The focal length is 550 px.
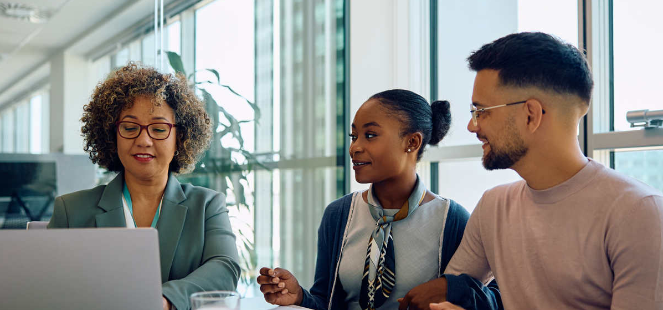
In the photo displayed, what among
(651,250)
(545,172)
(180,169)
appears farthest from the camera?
(180,169)

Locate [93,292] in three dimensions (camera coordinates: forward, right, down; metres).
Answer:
(1.01, -0.44, 0.26)

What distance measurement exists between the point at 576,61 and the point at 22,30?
8.52 ft

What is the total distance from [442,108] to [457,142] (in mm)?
1217

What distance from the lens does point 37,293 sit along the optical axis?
1008mm

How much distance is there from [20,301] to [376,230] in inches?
41.7

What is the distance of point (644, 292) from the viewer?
3.62 ft

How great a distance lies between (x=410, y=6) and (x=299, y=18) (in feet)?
2.39

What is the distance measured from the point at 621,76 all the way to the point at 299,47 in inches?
76.7

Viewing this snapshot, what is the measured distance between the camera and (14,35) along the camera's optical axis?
8.99ft

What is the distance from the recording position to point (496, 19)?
303cm

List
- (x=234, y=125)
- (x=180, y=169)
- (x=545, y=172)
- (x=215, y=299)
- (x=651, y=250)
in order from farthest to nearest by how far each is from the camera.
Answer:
(x=234, y=125) > (x=180, y=169) > (x=545, y=172) > (x=651, y=250) > (x=215, y=299)

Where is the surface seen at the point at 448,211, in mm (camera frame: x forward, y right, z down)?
(1804, 382, 184)

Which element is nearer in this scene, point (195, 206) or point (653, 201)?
point (653, 201)

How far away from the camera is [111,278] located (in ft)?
3.28

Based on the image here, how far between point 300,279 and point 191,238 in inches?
77.5

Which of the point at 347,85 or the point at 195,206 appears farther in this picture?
the point at 347,85

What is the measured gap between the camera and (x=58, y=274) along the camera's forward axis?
993 mm

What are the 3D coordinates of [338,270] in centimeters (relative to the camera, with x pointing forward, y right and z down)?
(182, 2, 38)

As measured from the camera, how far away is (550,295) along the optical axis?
1.33 m

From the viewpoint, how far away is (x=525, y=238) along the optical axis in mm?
1388

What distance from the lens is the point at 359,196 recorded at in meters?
1.99

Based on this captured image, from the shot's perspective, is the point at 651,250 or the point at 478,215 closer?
the point at 651,250
